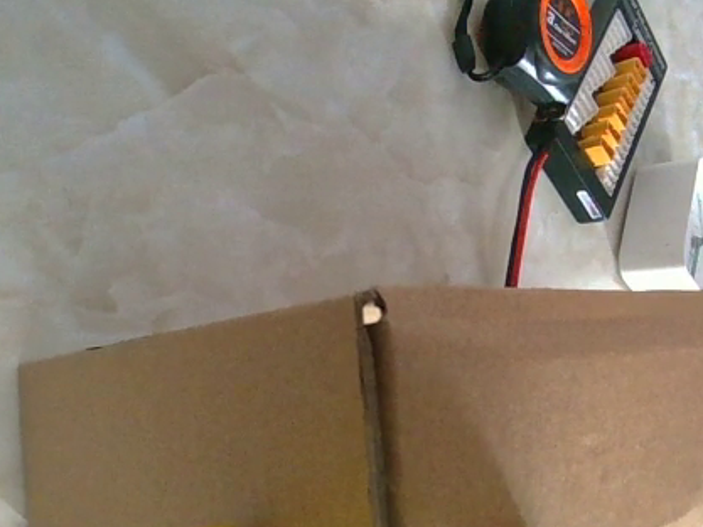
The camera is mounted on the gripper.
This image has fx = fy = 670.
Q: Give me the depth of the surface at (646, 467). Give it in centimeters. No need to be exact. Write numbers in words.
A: Eleven centimetres.
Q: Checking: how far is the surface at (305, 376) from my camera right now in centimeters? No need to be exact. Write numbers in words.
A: Eight centimetres.
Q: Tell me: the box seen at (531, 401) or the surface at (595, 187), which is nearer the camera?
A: The box seen at (531, 401).
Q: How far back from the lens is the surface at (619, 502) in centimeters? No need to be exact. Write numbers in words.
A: Eleven centimetres.
